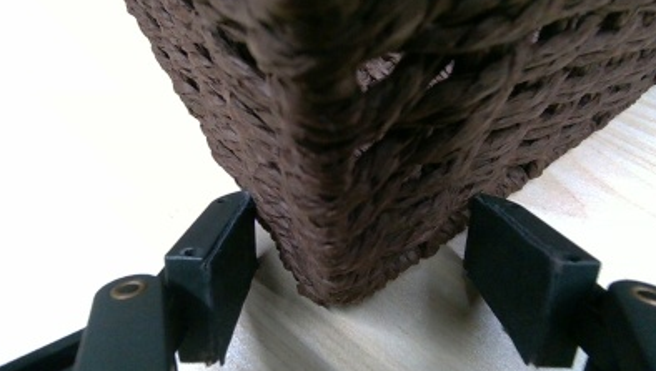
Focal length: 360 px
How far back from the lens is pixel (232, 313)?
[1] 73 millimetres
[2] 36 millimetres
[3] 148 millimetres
[1]
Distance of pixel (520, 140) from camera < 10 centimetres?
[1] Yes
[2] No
[1]
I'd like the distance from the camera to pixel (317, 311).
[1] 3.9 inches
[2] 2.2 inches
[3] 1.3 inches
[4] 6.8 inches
[1]
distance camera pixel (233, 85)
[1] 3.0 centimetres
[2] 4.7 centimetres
[2]
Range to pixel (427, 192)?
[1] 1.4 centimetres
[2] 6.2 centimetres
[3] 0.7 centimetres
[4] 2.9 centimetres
[2]
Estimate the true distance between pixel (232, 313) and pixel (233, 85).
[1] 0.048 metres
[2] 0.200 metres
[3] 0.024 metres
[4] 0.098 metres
[1]
